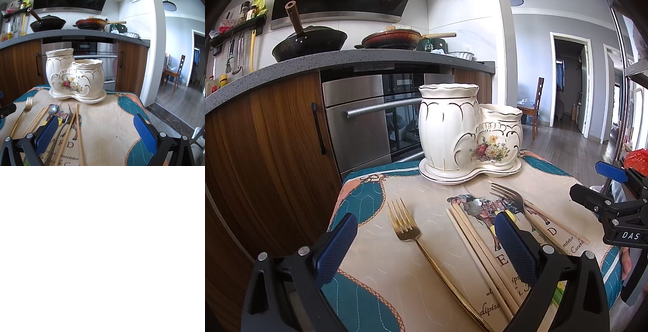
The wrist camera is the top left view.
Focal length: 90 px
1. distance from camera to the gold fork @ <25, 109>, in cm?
I'd estimate 19.7 centimetres.
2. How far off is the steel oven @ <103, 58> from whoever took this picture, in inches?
That's 28.3 inches.
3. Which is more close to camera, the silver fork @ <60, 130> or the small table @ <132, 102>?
Should be the silver fork.
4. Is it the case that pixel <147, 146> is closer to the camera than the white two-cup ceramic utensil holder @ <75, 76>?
yes
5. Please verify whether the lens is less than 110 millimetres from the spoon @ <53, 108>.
no
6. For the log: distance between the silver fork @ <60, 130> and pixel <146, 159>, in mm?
Around 178 millimetres, point to point.
